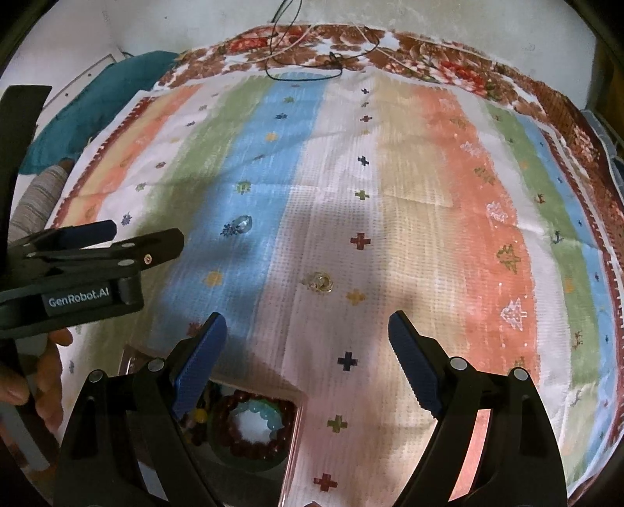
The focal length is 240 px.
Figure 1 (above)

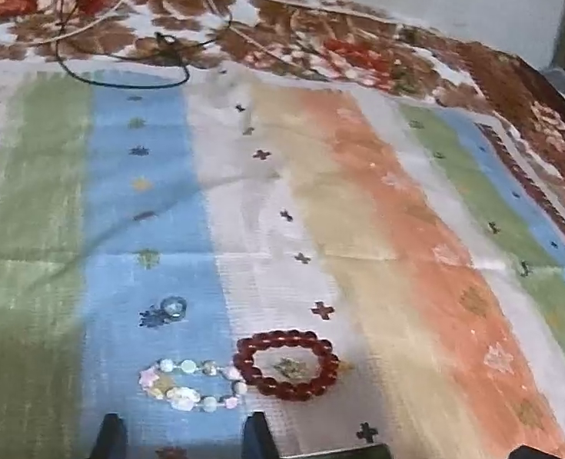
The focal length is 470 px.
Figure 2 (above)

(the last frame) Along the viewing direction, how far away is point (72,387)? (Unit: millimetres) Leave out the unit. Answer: 281
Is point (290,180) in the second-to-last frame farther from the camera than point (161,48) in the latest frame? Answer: No
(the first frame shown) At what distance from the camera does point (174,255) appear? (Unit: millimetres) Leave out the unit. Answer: 129
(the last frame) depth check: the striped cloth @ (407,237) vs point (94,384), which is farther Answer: striped cloth @ (407,237)
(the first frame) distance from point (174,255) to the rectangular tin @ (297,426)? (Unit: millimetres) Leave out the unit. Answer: 126
